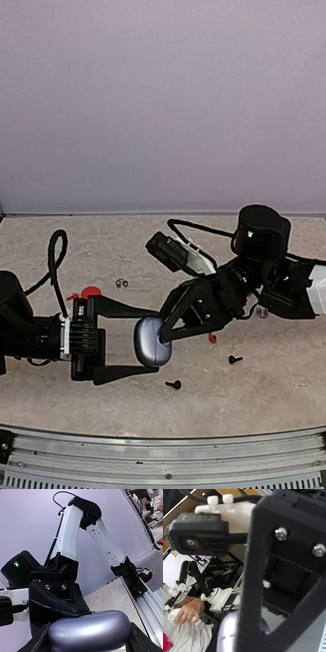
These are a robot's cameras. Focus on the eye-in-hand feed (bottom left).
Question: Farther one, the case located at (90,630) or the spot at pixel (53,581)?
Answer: For the case located at (90,630) versus the spot at pixel (53,581), the deeper object is the spot at pixel (53,581).

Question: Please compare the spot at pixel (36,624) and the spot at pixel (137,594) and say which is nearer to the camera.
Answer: In this photo, of the spot at pixel (36,624) and the spot at pixel (137,594), the one closer to the camera is the spot at pixel (36,624).

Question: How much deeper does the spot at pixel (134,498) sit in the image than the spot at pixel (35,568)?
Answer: Taking the spot at pixel (35,568) as the reference, the spot at pixel (134,498) is farther away by 12.5 in.

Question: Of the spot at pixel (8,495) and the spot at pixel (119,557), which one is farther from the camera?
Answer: Out of the spot at pixel (119,557) and the spot at pixel (8,495), the one further from the camera is the spot at pixel (8,495).

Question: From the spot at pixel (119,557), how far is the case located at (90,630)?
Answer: Measured in 3D, the distance from the spot at pixel (119,557) to the case located at (90,630) is 16.0 in.

